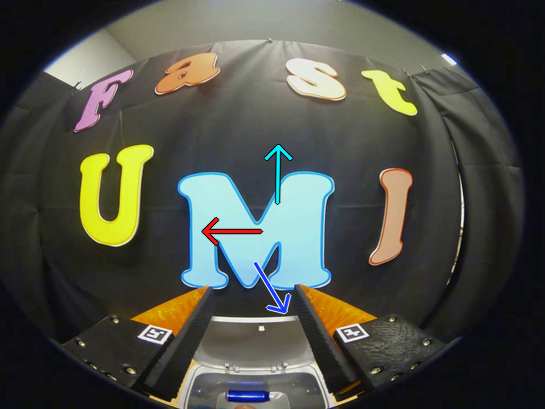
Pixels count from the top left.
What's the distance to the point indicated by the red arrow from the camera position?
35 centimetres
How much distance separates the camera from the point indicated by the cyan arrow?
38 centimetres
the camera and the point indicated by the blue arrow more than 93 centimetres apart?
No
